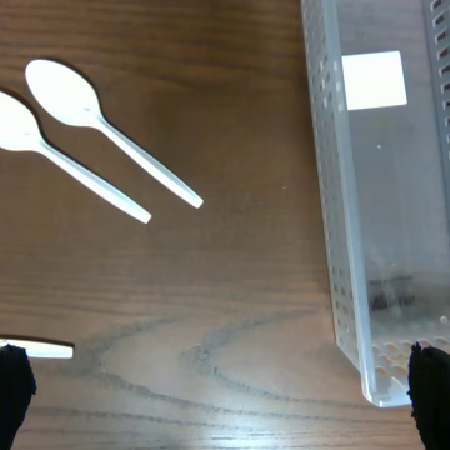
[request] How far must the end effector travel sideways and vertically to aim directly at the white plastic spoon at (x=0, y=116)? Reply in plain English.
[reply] 17 centimeters to the left and 1 centimeter up to line up with the white plastic spoon at (x=0, y=116).
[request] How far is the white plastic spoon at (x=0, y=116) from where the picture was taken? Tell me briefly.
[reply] 32 centimeters.
